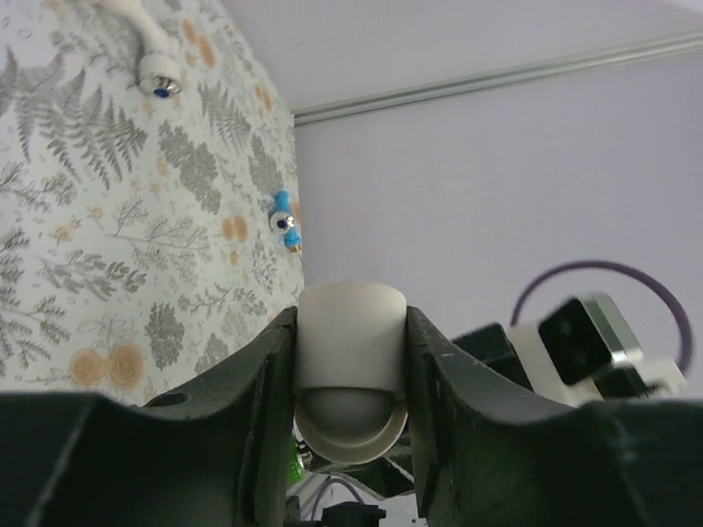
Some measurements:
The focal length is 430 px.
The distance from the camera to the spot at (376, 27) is 74.4 centimeters.
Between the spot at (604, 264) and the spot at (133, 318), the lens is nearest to the spot at (133, 318).
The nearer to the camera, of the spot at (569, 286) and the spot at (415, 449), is the spot at (415, 449).
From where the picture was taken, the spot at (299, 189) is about 96.1 centimeters away.
